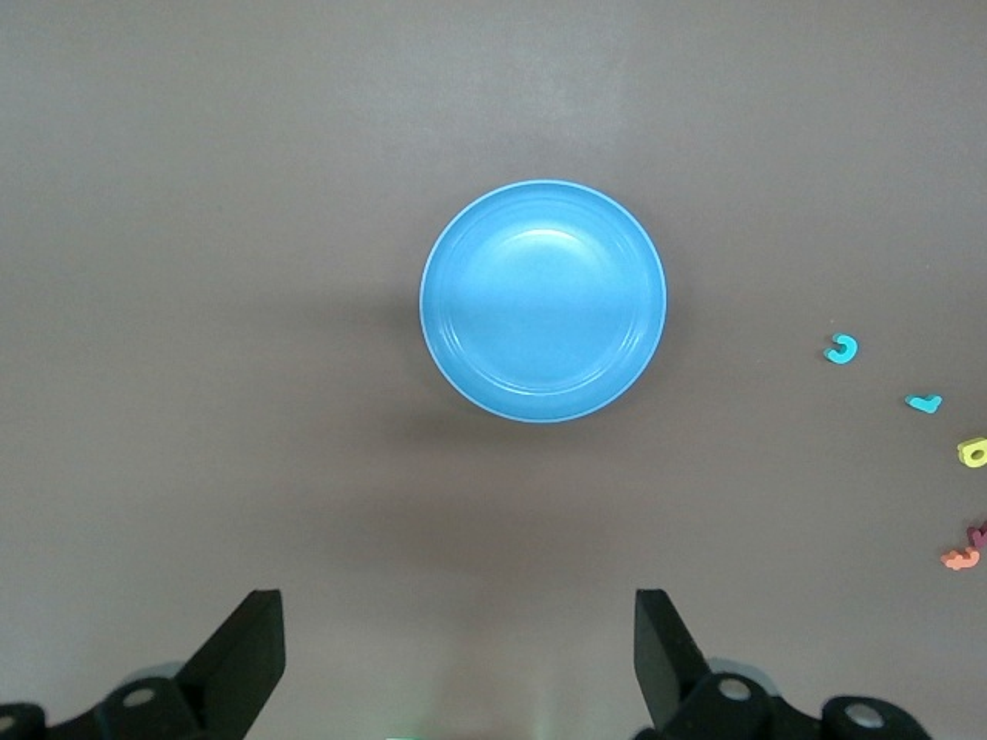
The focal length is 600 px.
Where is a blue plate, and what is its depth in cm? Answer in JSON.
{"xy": [543, 281], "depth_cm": 49.3}
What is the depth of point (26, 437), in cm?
54.2
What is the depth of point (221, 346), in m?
0.52
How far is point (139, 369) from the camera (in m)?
0.52
